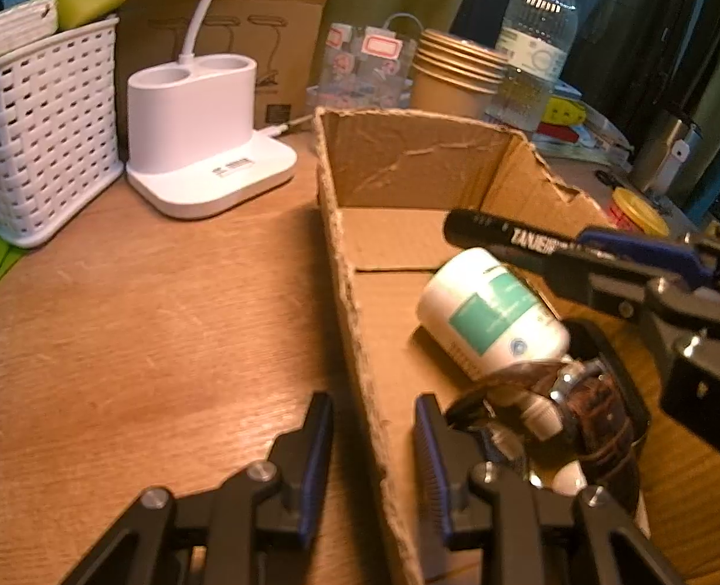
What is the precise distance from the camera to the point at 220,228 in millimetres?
186

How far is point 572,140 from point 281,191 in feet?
1.483

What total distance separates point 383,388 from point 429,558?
0.226 feet

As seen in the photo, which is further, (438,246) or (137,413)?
(438,246)

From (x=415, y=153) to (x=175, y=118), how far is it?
0.144 m

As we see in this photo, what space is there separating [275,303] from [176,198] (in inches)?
3.55

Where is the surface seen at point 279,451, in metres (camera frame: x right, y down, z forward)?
(-0.021, 0.041, 0.085)

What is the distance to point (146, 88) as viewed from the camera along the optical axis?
0.152m

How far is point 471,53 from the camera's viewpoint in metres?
0.206

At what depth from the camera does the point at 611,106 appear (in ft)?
1.831

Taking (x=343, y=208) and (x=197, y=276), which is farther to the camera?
(x=343, y=208)

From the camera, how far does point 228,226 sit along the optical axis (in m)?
0.188

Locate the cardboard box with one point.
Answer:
(358,312)

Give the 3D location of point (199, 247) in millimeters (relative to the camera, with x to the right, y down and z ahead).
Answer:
(-84, -24, 173)

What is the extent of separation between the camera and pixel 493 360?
12.0 cm

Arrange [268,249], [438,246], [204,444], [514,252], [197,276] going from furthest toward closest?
[438,246], [268,249], [197,276], [514,252], [204,444]

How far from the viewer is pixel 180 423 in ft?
0.372

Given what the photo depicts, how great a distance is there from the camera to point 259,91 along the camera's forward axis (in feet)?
0.811
